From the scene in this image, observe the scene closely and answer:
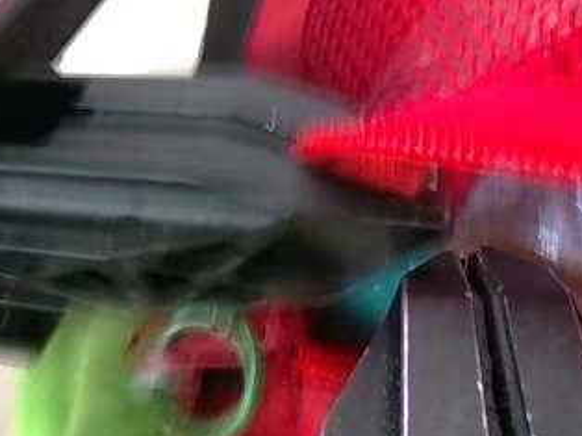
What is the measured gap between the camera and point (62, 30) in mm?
140

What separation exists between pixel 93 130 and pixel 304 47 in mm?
56

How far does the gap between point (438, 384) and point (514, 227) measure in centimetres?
4.3

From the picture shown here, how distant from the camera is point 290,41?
0.491 ft

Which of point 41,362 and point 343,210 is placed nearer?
point 343,210

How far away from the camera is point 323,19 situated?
14.5 cm

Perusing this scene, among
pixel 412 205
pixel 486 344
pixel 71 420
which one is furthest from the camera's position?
pixel 71 420

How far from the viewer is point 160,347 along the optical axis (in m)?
0.128

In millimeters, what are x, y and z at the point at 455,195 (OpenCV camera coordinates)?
(24, -3, 102)

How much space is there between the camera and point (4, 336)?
0.130 m

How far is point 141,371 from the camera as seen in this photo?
0.445ft

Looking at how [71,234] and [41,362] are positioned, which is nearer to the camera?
[71,234]

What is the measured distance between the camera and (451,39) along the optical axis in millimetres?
113

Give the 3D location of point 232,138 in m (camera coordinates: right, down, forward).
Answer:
(-0.007, -0.010, 0.095)

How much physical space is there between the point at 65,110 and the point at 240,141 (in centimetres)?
2.9

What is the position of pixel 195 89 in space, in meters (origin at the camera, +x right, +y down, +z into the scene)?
(-0.012, -0.017, 0.098)

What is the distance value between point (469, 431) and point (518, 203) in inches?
1.89

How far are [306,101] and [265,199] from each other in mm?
17

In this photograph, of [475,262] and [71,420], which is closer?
[475,262]

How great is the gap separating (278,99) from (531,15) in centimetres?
4.3

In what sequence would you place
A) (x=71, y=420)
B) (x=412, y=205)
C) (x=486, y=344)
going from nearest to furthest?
(x=486, y=344)
(x=412, y=205)
(x=71, y=420)

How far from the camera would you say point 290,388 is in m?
0.124

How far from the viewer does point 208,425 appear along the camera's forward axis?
0.135 m
